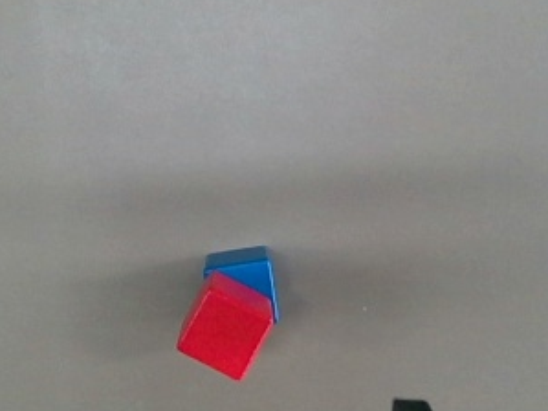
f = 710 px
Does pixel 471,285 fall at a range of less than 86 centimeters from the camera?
yes
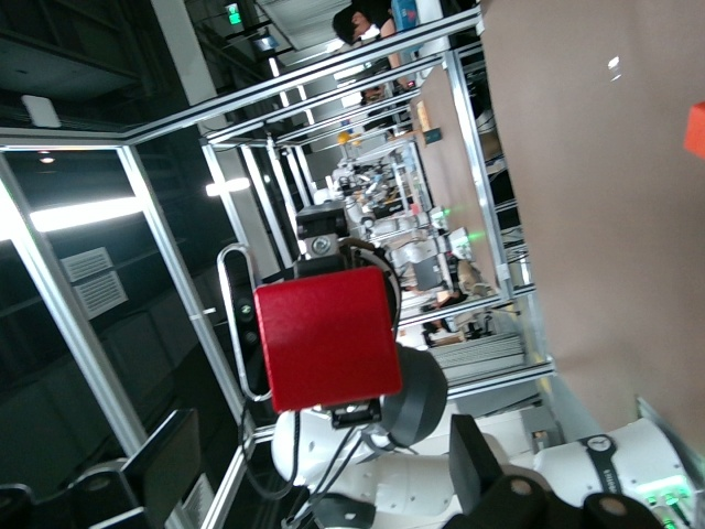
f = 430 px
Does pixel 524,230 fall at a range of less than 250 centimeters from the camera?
yes
